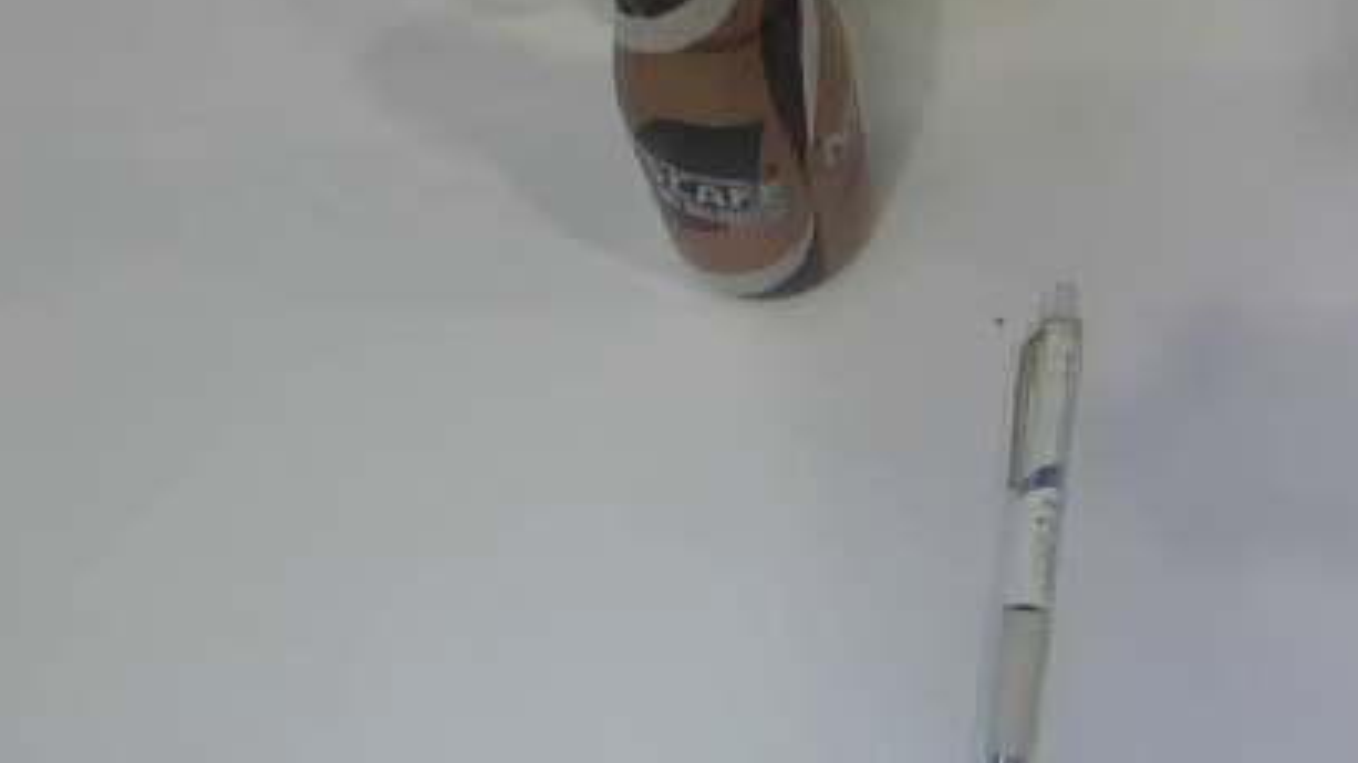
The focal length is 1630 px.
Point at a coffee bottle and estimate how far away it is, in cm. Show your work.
Location: (735, 81)
Endpoints: (616, 67), (842, 29)
Apparent span = sqrt((842 - 616)**2 + (67 - 29)**2) = 229 px
True span ~ 5.4 cm
Depth = focal length * true span / apparent span = 1630 * 5.4 / 229 = 38.4 cm
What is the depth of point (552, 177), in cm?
47.1
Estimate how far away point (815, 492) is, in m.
0.44
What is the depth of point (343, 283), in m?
0.46
